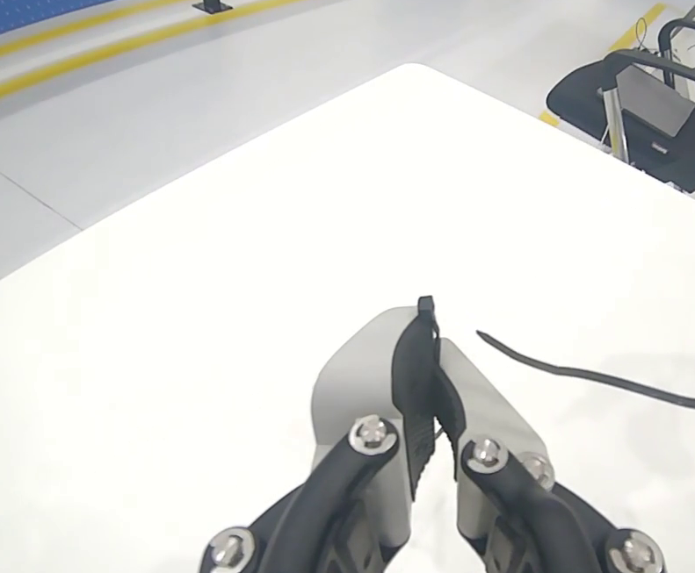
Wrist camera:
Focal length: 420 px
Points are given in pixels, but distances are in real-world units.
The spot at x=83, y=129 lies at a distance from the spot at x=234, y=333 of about 162.5 centimeters.
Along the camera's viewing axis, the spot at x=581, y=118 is 98.4 centimeters out.
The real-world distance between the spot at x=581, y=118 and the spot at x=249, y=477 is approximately 109.2 centimeters.
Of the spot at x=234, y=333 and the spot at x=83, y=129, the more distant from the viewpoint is the spot at x=83, y=129.
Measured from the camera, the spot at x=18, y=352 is 33.4 centimeters away.
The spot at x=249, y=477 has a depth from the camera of 27.7 centimeters.
